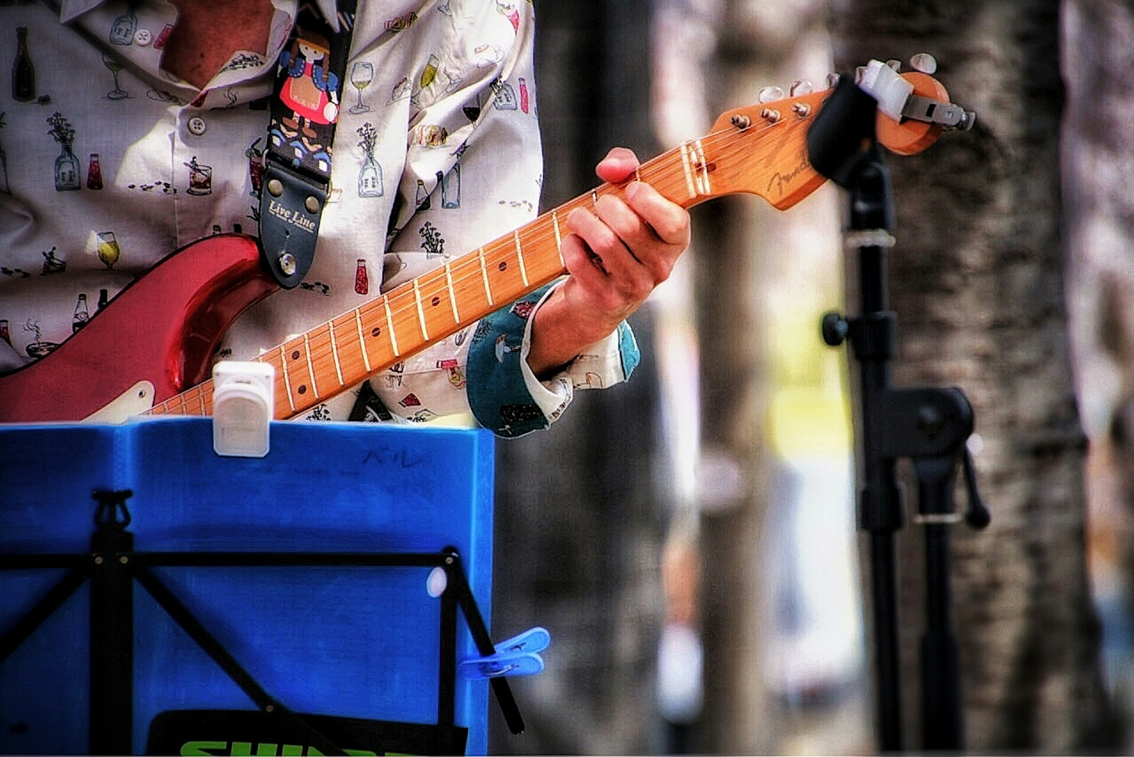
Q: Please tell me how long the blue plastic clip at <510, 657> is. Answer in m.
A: ~0.058 m.
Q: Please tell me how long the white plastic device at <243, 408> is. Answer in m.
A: ~0.057 m.
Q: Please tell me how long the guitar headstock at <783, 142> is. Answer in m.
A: ~0.193 m.
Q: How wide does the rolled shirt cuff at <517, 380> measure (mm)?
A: ~134 mm.
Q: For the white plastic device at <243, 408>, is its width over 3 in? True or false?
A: False.
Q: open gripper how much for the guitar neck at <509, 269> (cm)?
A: ~4.5 cm.
